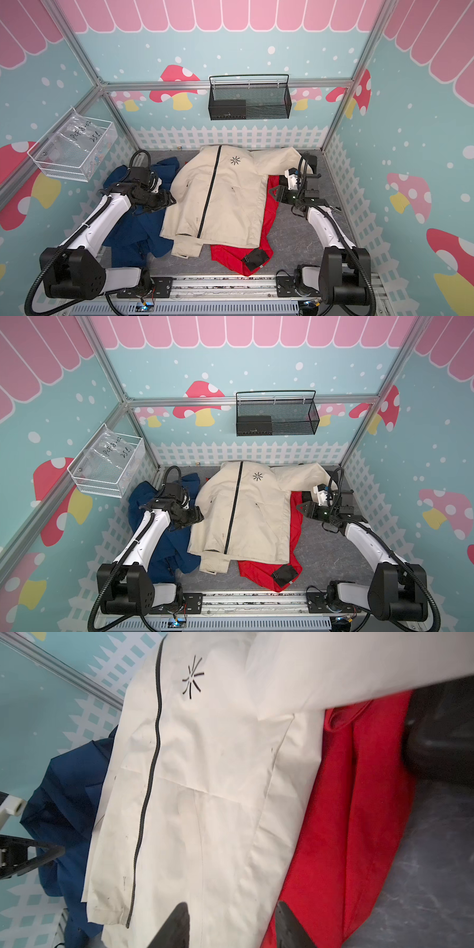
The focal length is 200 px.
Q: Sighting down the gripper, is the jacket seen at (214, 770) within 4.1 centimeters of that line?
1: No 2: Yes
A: 2
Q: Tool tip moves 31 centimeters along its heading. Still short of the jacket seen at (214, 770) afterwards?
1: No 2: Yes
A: 1
